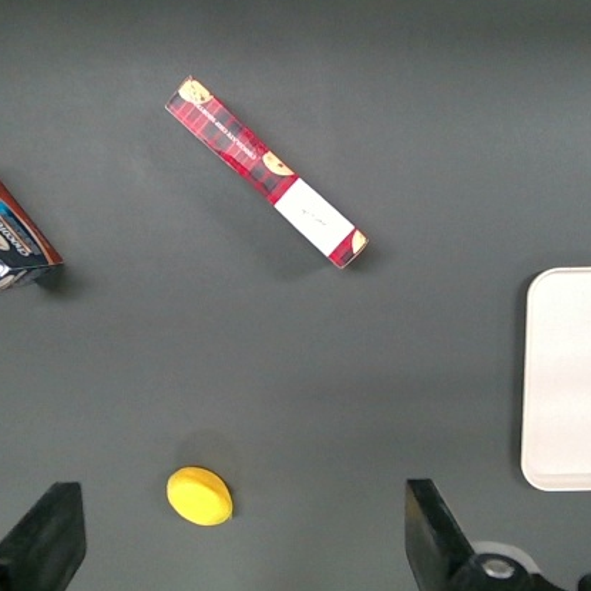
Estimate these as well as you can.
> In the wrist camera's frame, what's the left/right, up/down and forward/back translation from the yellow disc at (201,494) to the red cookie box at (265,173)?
right by 7.6 cm, then up by 34.3 cm, then back by 10.6 cm
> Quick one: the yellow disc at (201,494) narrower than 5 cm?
no
